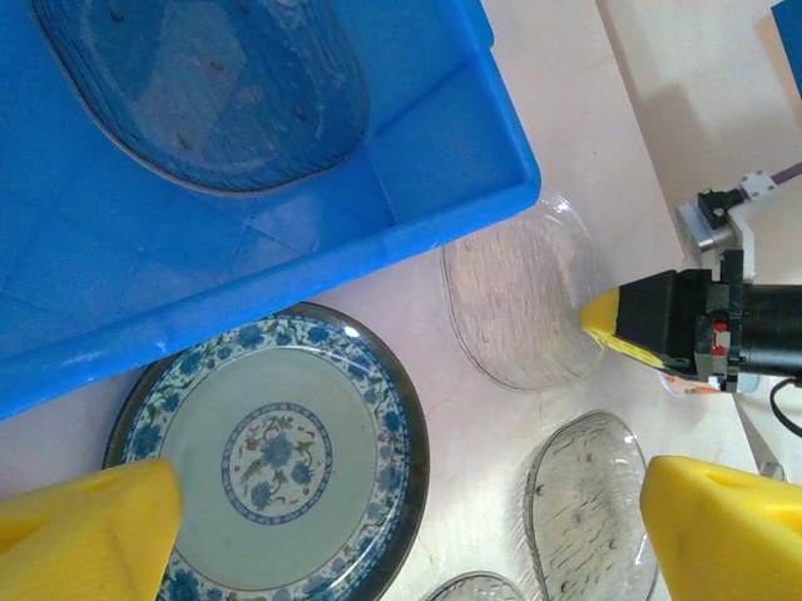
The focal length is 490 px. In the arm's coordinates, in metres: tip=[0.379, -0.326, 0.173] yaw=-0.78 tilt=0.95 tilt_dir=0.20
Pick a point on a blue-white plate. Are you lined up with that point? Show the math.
Blue-white plate: pixel (270, 457)
Going straight down, the gripper lands at: (197, 466)
Gap right in the image ≈ 0.032 m
Gap up in the image ≈ 0.003 m
Image right, in the arm's axes = (cos(yaw), sin(yaw)) = (cos(-0.78), sin(-0.78)) = (0.711, -0.703)
Image up, in the arm's axes = (-sin(yaw), cos(yaw)) = (0.703, 0.711)
Move = gap right * image right + gap up * image up = 0.032 * (0.711, -0.703) + 0.003 * (0.703, 0.711) = (0.025, -0.020) m
Target = tip + move = (0.379, -0.326) + (0.025, -0.020) = (0.404, -0.346) m
Distance to move = sqrt(0.025^2 + (-0.020)^2) = 0.032 m
Lined up (within 0.02 m)? 0.032 >= 0.02, so no
